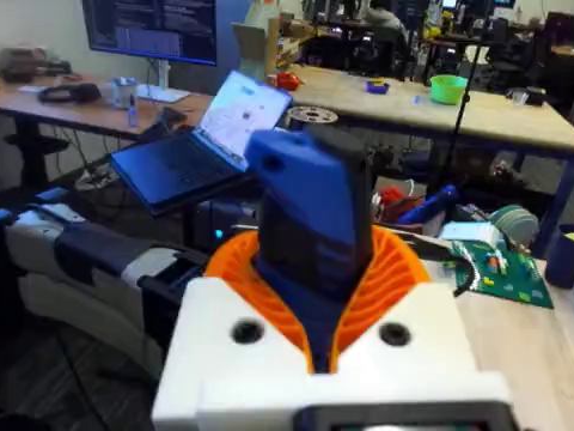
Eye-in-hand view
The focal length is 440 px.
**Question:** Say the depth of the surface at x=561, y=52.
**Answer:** 544 cm

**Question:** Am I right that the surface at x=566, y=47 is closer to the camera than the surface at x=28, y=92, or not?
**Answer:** No

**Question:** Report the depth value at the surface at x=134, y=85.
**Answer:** 170 cm

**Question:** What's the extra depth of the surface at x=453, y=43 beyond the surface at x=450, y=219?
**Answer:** 209 cm

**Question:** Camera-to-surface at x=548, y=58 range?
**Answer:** 561 cm

